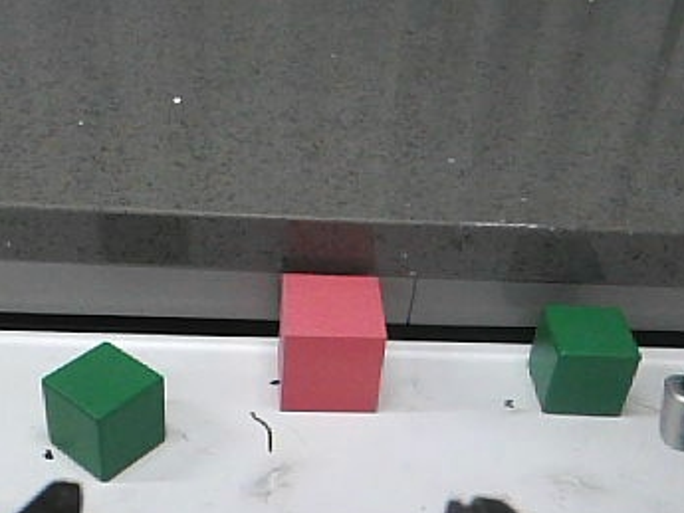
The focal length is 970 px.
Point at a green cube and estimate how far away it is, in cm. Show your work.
Pixel: (106, 399)
Edge pixels: (77, 357), (136, 461)
Apparent span = √((136 - 77)² + (461 - 357)²) = 120 px
Real span ≈ 6.6 cm
Depth = focal length × real span / apparent span = 970 × 6.6 / 120 = 53.4 cm
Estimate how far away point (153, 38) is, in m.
0.776
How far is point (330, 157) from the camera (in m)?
0.642
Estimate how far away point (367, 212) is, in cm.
59.0
